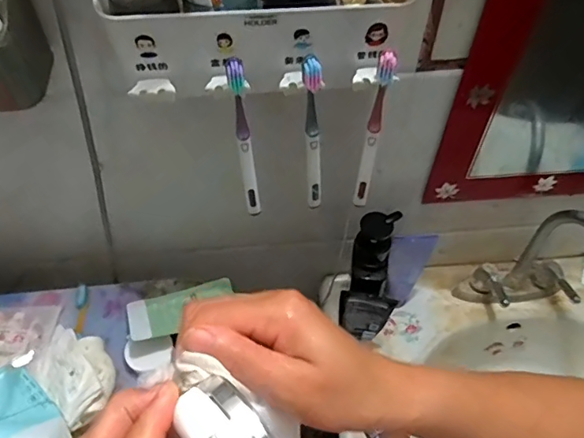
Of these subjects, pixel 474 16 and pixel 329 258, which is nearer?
pixel 474 16

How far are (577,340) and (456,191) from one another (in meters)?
0.354

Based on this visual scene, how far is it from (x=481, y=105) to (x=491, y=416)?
384mm

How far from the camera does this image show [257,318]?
25.5 cm

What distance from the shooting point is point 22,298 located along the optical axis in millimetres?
651

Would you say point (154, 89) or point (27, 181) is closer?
point (154, 89)

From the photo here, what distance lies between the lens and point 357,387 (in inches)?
9.85

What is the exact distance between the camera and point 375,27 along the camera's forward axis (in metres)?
0.402

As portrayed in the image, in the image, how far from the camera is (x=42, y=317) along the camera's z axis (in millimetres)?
630

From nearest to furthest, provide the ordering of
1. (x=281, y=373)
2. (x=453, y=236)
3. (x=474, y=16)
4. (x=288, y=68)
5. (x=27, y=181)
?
(x=281, y=373) < (x=288, y=68) < (x=474, y=16) < (x=27, y=181) < (x=453, y=236)

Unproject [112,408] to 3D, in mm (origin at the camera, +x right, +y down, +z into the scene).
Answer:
(-85, 89, 230)

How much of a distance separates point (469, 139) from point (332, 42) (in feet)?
0.911

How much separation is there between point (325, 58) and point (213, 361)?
0.287 metres

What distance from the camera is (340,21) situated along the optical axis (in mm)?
395

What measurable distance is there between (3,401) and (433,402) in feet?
1.501

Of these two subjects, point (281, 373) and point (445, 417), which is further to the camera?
point (445, 417)

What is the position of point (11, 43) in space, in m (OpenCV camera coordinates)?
(-0.224, -0.140, 0.388)

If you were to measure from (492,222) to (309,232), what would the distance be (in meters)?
0.289

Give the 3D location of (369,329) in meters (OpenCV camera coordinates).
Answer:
(0.110, 0.157, 0.699)

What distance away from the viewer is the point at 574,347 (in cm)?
80.7

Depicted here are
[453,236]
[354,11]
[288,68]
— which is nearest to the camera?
[354,11]

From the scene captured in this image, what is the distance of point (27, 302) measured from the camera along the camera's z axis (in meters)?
0.643

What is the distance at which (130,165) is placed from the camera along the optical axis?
27.65 inches
